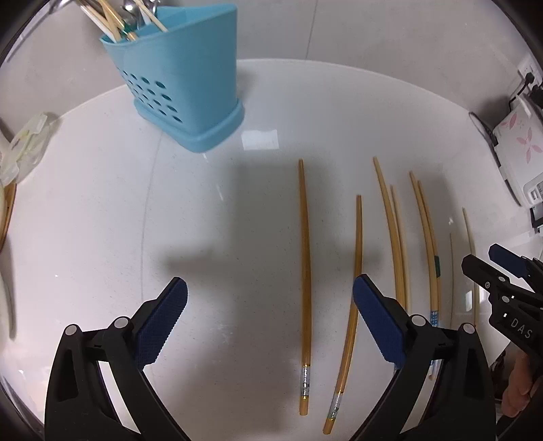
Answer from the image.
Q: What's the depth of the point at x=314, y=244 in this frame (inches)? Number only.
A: 7.0
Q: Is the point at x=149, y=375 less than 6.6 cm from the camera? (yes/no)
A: no
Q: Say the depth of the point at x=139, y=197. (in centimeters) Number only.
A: 18.2
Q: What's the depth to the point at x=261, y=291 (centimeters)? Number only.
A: 16.3
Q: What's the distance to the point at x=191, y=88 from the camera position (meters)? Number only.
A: 0.127
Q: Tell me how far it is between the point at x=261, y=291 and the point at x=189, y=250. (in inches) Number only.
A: 2.8
